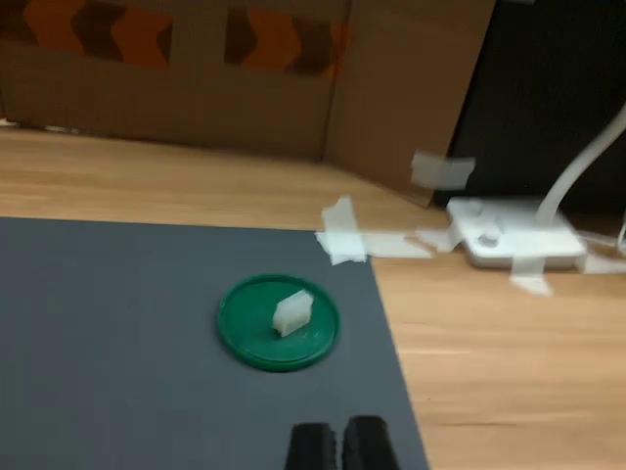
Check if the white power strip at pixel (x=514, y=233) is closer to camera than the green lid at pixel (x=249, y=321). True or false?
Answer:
false
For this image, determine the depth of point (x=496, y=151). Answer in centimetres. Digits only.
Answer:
53.5
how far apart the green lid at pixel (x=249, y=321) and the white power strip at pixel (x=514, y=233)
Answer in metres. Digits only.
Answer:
0.254
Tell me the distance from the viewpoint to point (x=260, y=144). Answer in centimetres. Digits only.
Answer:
59.8
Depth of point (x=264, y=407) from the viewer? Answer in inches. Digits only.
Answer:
14.3
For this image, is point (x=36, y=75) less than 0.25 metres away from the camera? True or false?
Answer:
false
